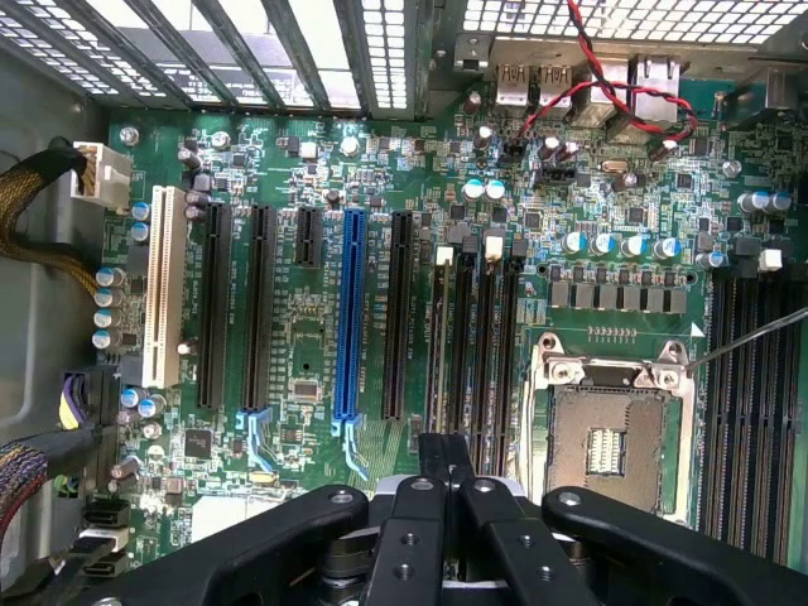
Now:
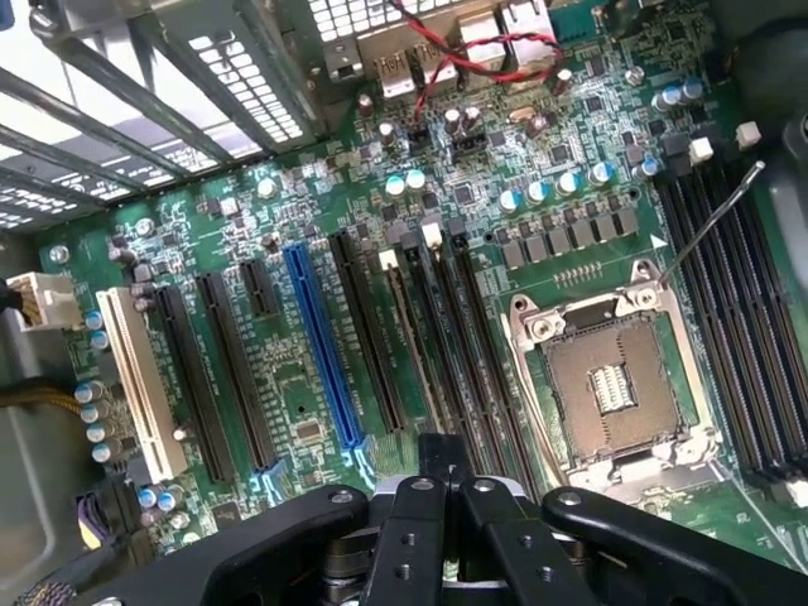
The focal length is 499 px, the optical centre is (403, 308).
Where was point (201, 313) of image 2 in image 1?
[244, 241]
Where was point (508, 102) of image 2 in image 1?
[605, 150]
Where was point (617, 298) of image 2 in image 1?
[640, 369]
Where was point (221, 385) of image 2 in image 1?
[238, 316]
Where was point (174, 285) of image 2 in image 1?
[228, 206]
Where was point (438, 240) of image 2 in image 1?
[497, 255]
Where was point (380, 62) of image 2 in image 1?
[503, 68]
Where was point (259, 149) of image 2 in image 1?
[358, 107]
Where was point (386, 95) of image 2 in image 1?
[498, 101]
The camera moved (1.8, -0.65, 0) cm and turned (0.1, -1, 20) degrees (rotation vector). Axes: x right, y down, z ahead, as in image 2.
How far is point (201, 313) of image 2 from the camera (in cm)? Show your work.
Same point in image 1: (244, 241)
Lens distortion: small
Corrected for the turn = (244, 241) rotated by (-0.1, 1, -20) degrees = (240, 299)
Parallax in x = 240 - 201 = 39 px
Pixels from centre = 240 - 403 = -163 px
Depth = (focal length * move right - pixels from centre * move ahead) / parallax = (499 * 1.8 - (-163) * 0) / 39 = (898.2 - 0) / 39 = 898.2 / 39 = 23.0 cm
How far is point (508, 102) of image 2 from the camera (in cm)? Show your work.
Same point in image 1: (605, 150)
Lens distortion: small
Corrected for the turn = (605, 150) rotated by (-0.1, 1, -20) degrees = (548, 89)
Parallax in x = 548 - 508 = 40 px
Pixels from centre = 548 - 403 = 145 px
Depth = (focal length * move right - pixels from centre * move ahead) / parallax = (499 * 1.8 - 145 * 0) / 40 = (898.2 - 0) / 40 = 898.2 / 40 = 22.5 cm
